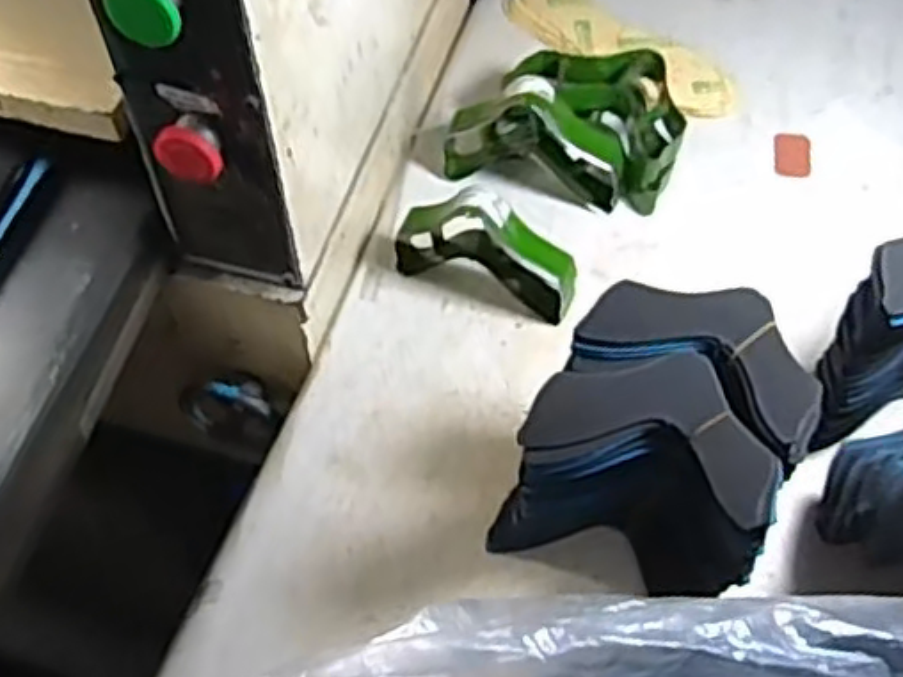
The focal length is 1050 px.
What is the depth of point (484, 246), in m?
0.789
